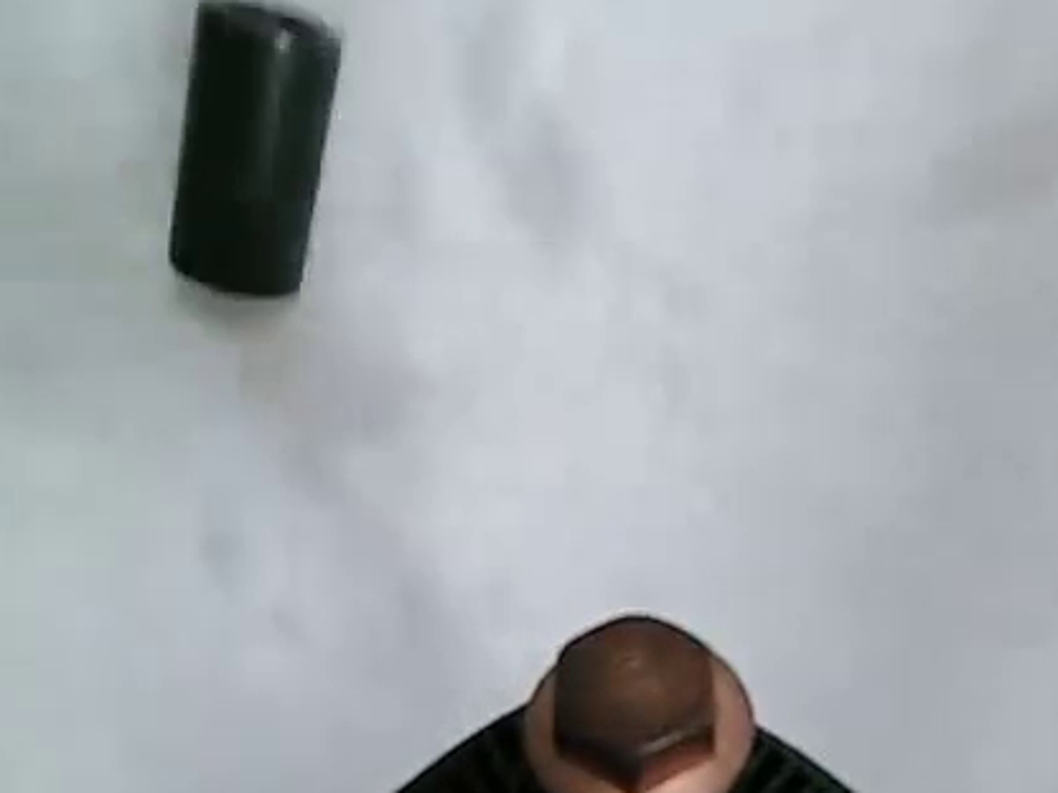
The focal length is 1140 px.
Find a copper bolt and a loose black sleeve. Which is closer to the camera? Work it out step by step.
Copper bolt: pixel (644, 766), depth ≈ 10.7 cm
Loose black sleeve: pixel (258, 143), depth ≈ 14.9 cm
Compare the depths: 10.7 < 14.9
Closer: copper bolt
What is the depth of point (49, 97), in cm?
16.4
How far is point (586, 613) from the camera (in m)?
0.203
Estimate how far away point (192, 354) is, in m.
0.182
